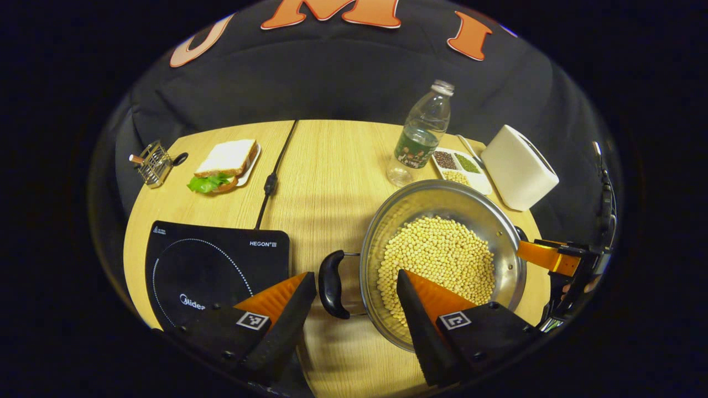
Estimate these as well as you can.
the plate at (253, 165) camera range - 30.8 cm
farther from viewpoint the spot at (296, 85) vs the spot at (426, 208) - the spot at (296, 85)
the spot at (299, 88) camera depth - 41.4 cm
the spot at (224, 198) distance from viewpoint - 26.7 cm
